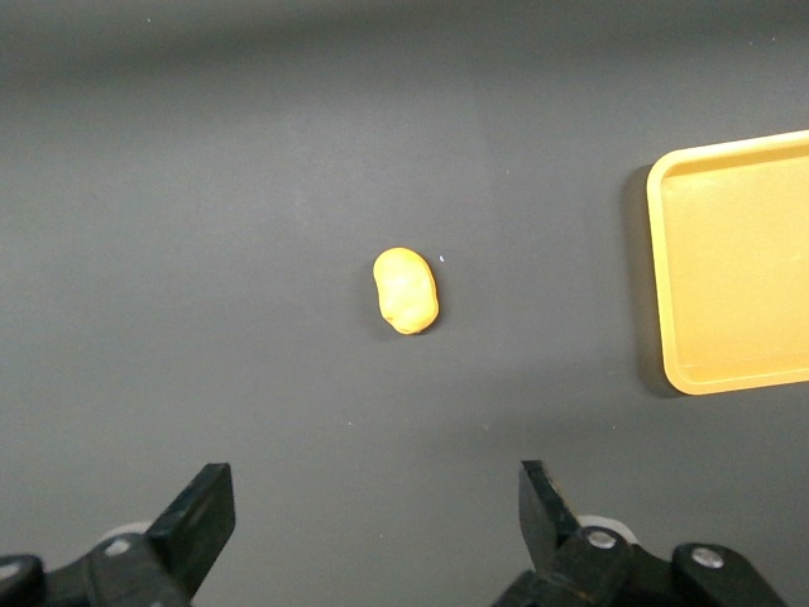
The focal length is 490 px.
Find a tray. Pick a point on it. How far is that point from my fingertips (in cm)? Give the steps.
Where the fingertips would meet: at (377, 494), depth ≈ 16.4 cm
Tray: at (728, 202), depth ≈ 53.4 cm
Forward = object depth − fingertip depth = 53.4 − 16.4 = 37.0 cm
Right of the fingertips ≈ 36.3 cm
Down from the fingertips ≈ -17.9 cm
Total distance = √(forward² + right² + down²) = √(37.0² + 36.3² + (-17.9)²) = 54.8 cm
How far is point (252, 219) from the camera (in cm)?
55.7
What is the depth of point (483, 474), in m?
0.575
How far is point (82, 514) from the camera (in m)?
0.598
